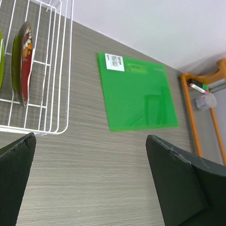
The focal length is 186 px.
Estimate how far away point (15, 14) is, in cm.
46.1
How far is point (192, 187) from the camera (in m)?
0.08
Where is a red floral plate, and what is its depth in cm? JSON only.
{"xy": [23, 61], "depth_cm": 30.7}
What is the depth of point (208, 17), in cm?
52.6
